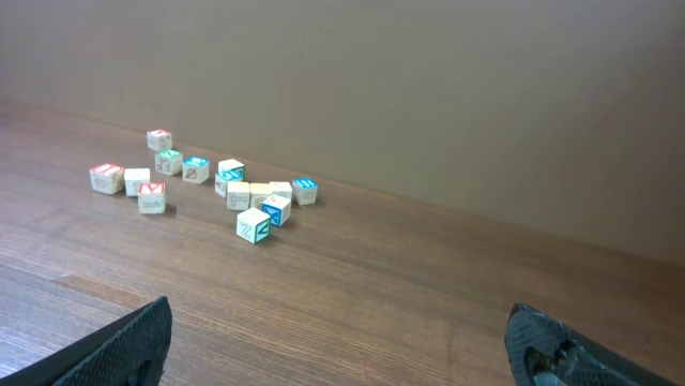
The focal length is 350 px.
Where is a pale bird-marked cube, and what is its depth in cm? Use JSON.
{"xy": [108, 172], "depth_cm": 47.0}
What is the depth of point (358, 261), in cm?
43.9
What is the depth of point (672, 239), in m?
0.576
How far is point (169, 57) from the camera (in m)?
0.627
